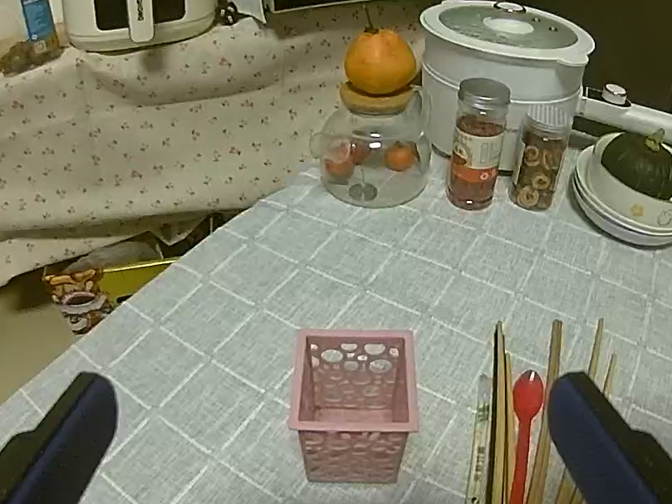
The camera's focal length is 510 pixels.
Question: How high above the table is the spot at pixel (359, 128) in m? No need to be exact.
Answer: 0.09

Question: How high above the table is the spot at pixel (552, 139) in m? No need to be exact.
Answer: 0.10

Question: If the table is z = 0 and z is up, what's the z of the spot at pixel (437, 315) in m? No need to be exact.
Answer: 0.00

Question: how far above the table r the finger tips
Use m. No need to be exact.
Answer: 0.25

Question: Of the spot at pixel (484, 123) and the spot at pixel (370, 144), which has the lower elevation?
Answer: spot at pixel (370, 144)

